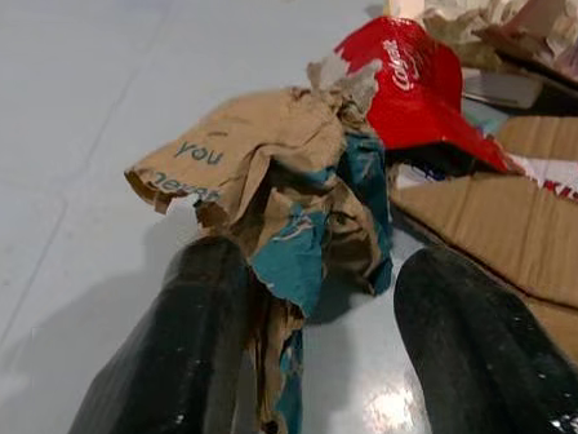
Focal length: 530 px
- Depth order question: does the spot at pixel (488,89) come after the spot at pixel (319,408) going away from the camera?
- Yes.
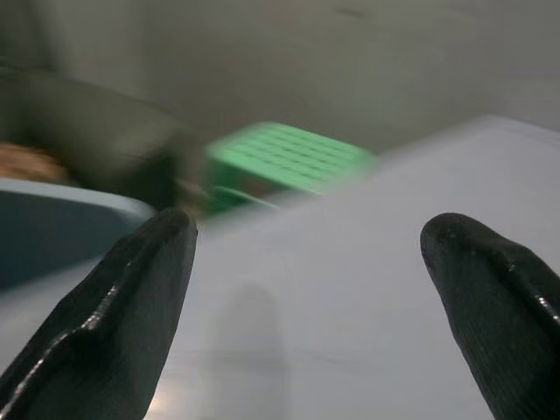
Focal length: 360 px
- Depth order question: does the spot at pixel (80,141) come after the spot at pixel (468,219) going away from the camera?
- Yes.
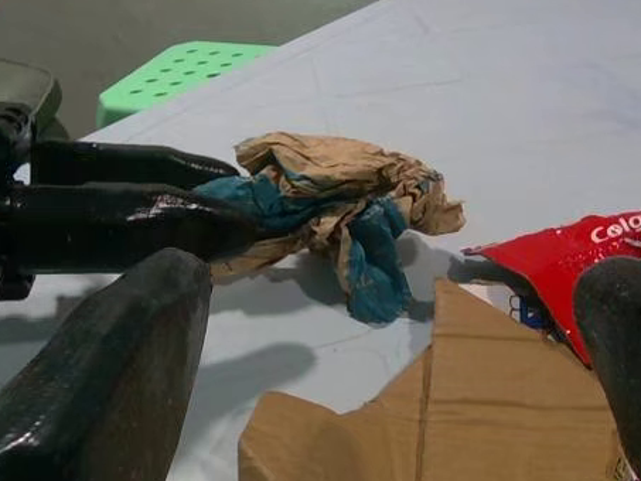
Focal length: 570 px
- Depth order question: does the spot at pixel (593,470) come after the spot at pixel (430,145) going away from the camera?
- No.
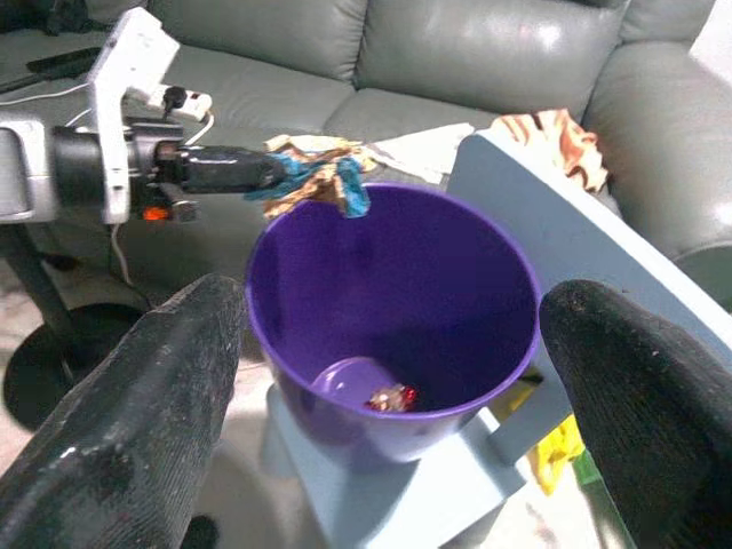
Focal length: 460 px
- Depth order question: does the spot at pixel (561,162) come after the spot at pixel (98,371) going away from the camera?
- Yes.
